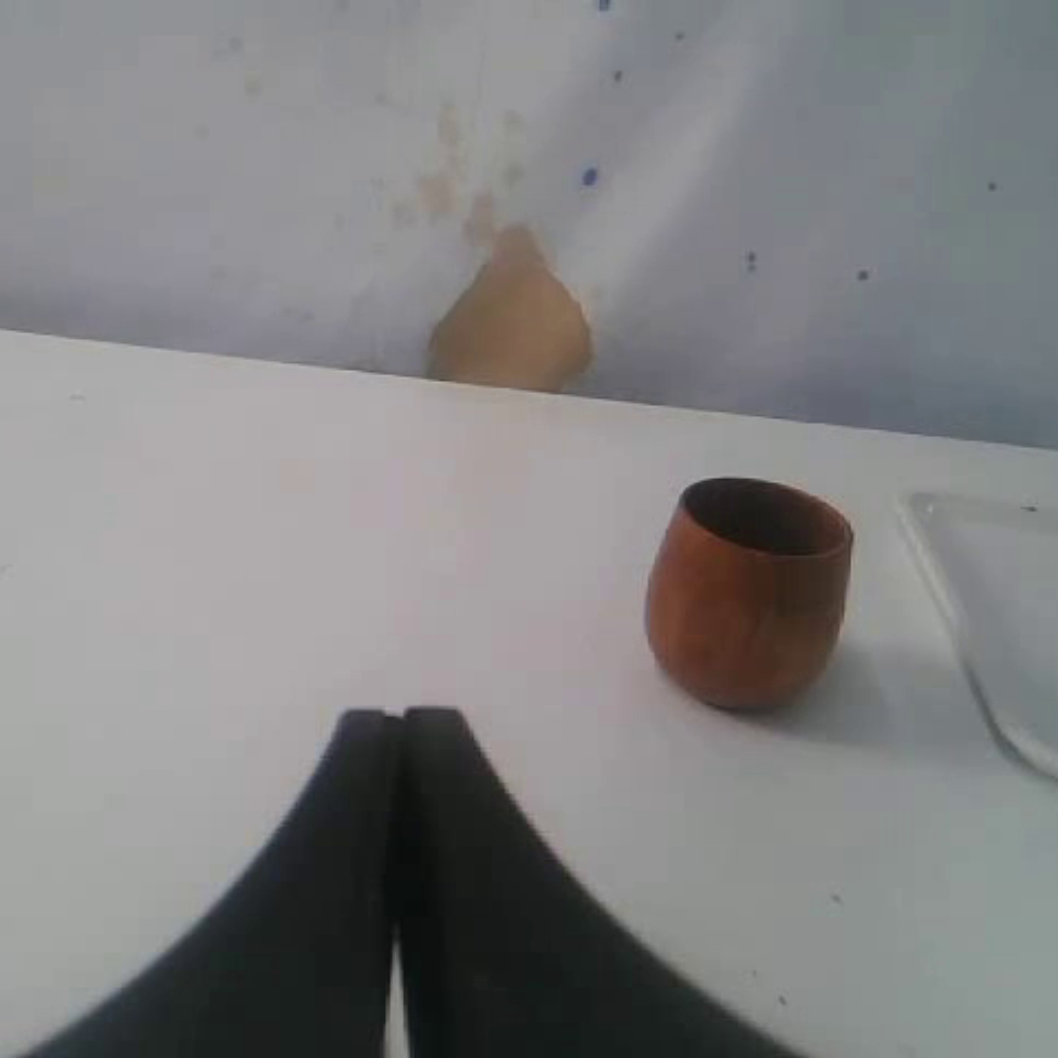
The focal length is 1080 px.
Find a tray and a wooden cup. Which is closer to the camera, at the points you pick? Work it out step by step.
Tray: at (1003, 640), depth: about 42.3 cm
Wooden cup: at (750, 591), depth: about 33.5 cm
Depths: 33.5 < 42.3
Closer to the camera: wooden cup
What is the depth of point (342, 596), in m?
0.418
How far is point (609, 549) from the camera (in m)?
0.467
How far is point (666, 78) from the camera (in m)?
0.548
